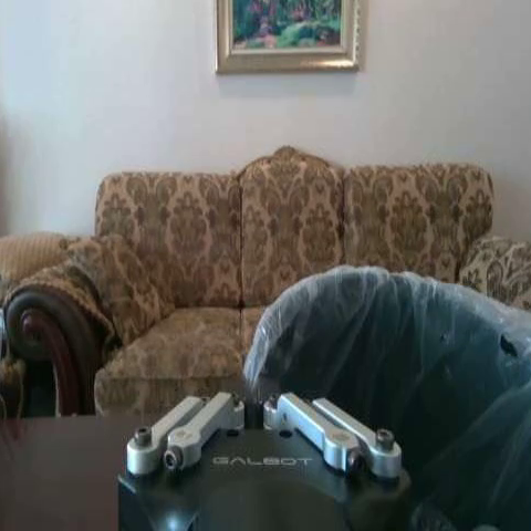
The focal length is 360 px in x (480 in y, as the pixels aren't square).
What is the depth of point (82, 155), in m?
2.089
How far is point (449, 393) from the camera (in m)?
0.280
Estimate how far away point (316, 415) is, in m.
0.146
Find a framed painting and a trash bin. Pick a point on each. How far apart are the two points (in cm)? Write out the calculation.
Framed painting: at (266, 35), depth ~ 199.5 cm
Trash bin: at (472, 381), depth ~ 27.0 cm
Gap across the image ~ 103.1 cm
Depth gap = 199.5 - 27.0 = 172.5 cm
Straight-line distance = sqrt(gap across the image**2 + depth gap**2) = sqrt(103.1**2 + 172.5**2) = 201.0 cm
